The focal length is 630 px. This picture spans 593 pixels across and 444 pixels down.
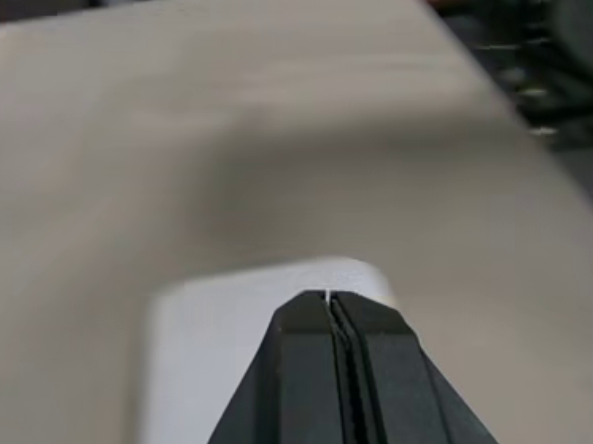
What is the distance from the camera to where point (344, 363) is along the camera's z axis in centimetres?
7.3

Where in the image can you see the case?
(183, 416)

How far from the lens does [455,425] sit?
6.7 centimetres

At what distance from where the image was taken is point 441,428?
0.065 m

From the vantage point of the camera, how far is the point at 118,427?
19.4 centimetres

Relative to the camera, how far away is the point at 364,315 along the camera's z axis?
0.082 meters

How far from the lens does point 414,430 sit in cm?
6.3

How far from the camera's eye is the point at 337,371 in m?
0.072
